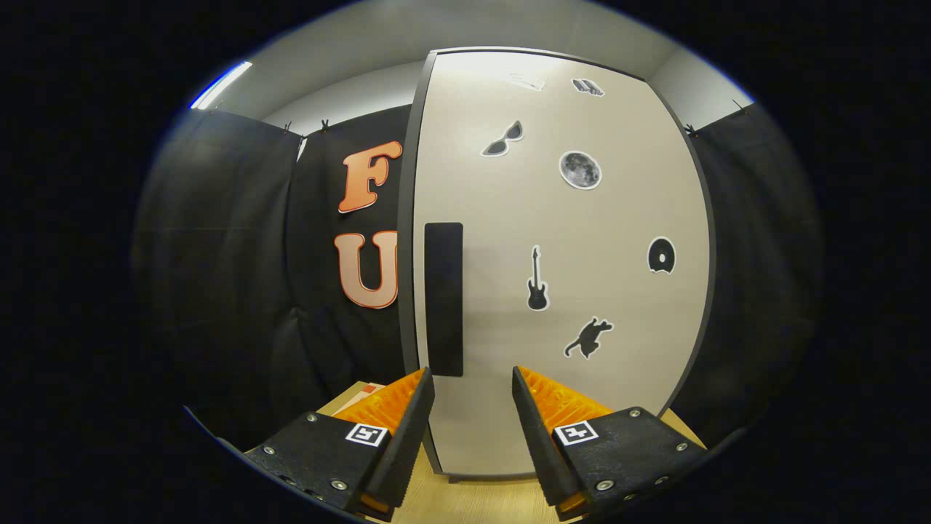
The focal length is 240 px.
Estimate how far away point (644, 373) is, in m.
0.19
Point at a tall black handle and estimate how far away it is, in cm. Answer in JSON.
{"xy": [444, 298], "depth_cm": 20.1}
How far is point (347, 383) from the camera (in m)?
0.84
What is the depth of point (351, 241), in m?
0.82
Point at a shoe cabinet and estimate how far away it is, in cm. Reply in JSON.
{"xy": [553, 241], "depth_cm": 19.6}
